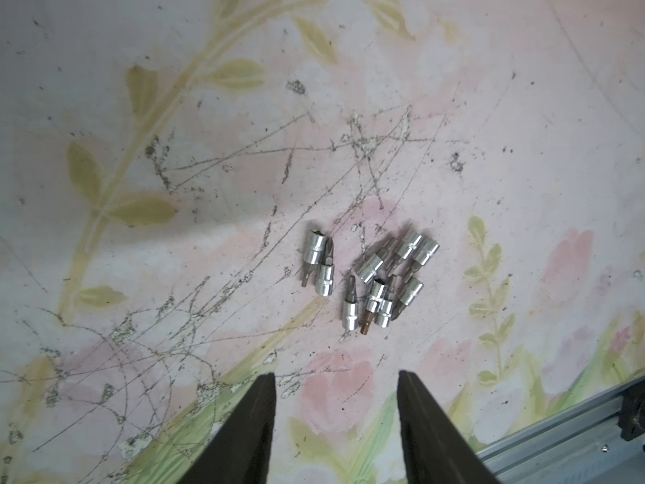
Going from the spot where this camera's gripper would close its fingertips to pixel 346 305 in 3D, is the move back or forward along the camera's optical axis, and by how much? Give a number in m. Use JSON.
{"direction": "forward", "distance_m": 0.081}

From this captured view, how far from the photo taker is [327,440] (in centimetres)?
21.4

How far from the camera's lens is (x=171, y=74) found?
12.8 centimetres

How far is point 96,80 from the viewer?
0.12m

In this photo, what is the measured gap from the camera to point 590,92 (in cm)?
18.2

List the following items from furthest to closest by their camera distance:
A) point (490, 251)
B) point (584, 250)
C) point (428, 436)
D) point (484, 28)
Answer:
point (584, 250), point (490, 251), point (484, 28), point (428, 436)

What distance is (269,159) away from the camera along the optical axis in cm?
14.8

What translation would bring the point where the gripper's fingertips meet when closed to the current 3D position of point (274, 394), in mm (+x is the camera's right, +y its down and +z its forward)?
(-22, 2, 2)

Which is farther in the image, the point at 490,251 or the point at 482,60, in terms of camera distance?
the point at 490,251

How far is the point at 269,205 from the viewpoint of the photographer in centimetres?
15.5

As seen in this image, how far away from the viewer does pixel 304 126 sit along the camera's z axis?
0.482ft

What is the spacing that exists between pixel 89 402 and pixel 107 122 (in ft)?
0.47

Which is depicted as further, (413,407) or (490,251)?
(490,251)

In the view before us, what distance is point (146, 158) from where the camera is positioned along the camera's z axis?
0.14 metres

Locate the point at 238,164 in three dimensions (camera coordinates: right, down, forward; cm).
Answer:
(-4.4, -3.8, 14.5)

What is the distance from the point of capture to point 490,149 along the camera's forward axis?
17.7cm

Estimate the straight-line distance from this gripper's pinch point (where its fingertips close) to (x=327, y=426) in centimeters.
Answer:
14.1

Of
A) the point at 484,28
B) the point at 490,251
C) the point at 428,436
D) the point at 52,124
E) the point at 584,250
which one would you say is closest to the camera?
the point at 428,436

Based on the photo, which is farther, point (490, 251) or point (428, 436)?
point (490, 251)

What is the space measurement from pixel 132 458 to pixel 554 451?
0.41 meters

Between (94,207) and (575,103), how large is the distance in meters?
0.30

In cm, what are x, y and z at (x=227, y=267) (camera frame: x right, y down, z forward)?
(-5.4, 1.4, 15.9)

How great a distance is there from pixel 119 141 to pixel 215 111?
1.77 inches

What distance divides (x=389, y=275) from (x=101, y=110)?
0.561 ft

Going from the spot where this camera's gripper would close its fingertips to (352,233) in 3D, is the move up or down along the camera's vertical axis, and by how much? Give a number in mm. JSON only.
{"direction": "up", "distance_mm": 54}

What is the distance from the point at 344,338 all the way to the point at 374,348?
0.03m

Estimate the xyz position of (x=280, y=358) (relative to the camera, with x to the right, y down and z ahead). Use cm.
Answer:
(-2.7, 7.2, 18.4)
